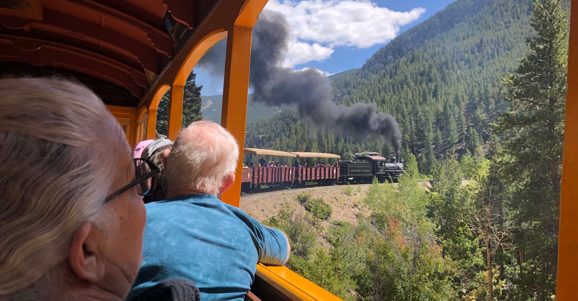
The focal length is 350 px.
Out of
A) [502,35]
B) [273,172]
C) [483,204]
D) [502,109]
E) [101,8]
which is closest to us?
[101,8]

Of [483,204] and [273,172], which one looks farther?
[483,204]

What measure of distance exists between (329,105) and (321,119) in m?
2.11

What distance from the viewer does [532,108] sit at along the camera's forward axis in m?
21.4

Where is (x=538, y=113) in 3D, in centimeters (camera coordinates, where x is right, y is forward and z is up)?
(1443, 2028, 215)

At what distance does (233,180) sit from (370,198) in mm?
22793

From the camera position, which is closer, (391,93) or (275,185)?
(275,185)

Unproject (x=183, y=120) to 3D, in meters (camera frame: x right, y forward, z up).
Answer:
(-8.74, 28.89, 2.43)

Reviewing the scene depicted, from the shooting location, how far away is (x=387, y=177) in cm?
2138

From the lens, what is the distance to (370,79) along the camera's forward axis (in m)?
71.6

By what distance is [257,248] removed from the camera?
113 centimetres

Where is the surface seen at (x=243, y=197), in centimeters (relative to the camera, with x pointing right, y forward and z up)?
(-212, 1630, -219)

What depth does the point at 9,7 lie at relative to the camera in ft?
8.10

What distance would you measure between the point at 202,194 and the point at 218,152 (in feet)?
0.46

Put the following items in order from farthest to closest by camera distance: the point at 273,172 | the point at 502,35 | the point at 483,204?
the point at 502,35, the point at 483,204, the point at 273,172

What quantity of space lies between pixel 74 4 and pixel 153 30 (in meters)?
0.61

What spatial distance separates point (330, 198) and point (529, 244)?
35.5ft

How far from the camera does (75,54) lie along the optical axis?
3.94 metres

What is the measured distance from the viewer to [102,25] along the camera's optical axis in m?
3.21

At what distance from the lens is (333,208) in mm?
24578

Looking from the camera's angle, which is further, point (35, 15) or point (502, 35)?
point (502, 35)

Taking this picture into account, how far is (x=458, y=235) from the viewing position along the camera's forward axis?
75.3 feet

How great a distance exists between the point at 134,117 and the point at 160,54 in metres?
2.29
